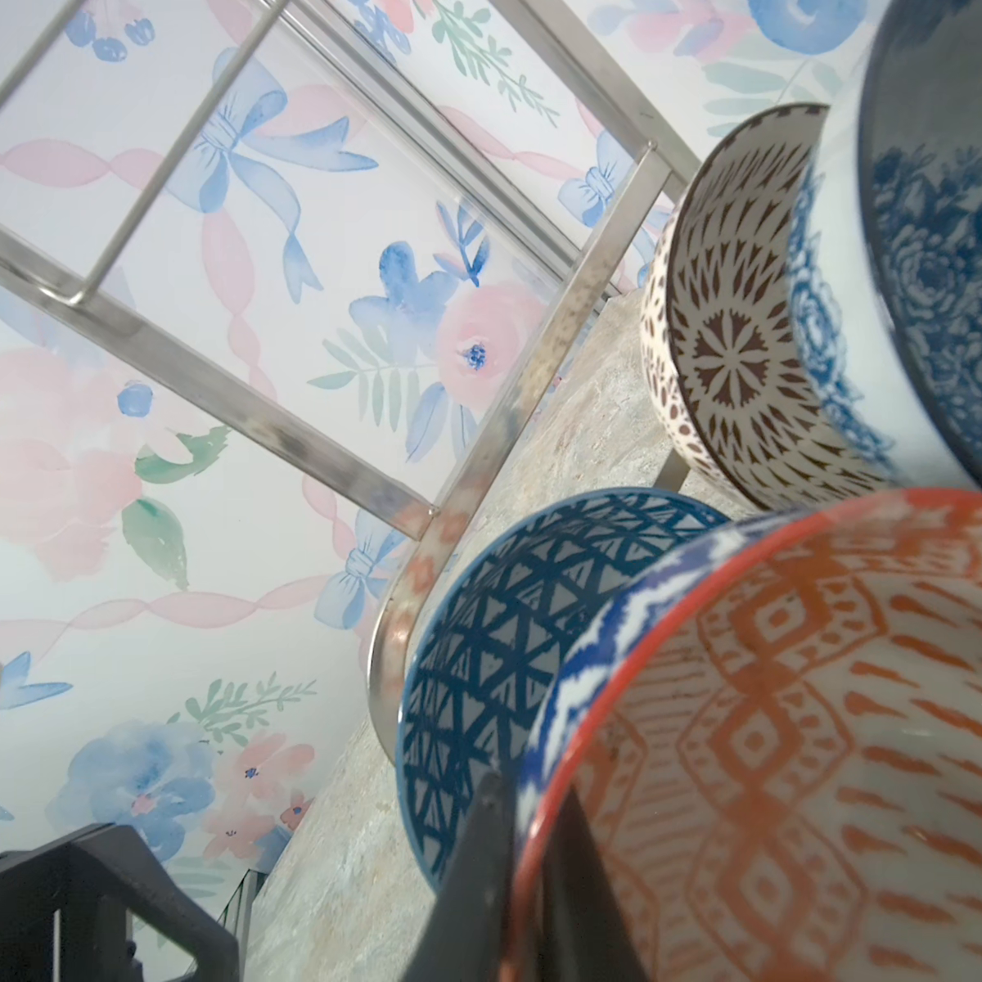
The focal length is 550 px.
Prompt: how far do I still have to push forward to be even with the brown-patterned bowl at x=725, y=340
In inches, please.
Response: 5.4 in

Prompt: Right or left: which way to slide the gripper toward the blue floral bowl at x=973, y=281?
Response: Right

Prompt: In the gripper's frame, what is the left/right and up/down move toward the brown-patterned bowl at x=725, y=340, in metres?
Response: Right by 0.068 m, then up by 0.045 m

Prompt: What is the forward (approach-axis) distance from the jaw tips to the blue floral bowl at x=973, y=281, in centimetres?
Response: 9.7 cm

